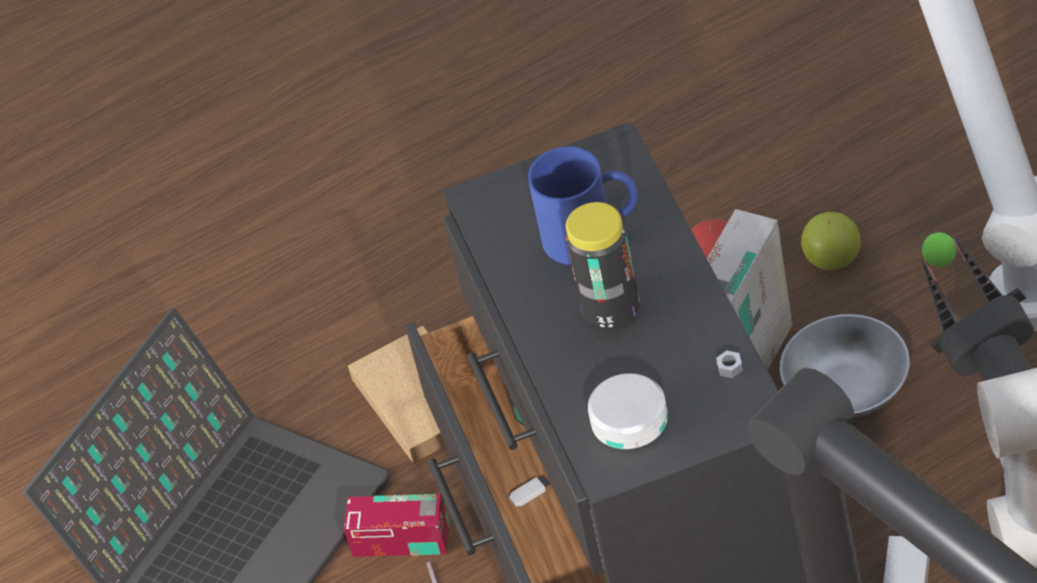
- is the point at [534, 130] more distant from the lens than the jar at [602, 265]
A: No B: Yes
- B: Yes
- what is distance of the point at [784, 558] to the camera
A: 24.0 feet B: 13.1 feet C: 7.2 feet D: 43.9 feet
- B: 13.1 feet
- Give the depth of the plug at [529, 491] relative to the camera.
A: 7.9 feet B: 13.8 feet
- B: 13.8 feet
- Estimate the true distance between the point at [681, 186] and the jar at [602, 265].
A: 2.9 feet B: 4.8 feet
- A: 2.9 feet
- From this vantage point, how far off is the nut at [729, 359]?
A: 12.8 feet B: 3.6 feet C: 24.1 feet D: 6.8 feet
- A: 12.8 feet
- Compute the depth of the point at [681, 186] in camera coordinates.
A: 34.1 feet B: 15.6 feet C: 7.1 feet
- B: 15.6 feet
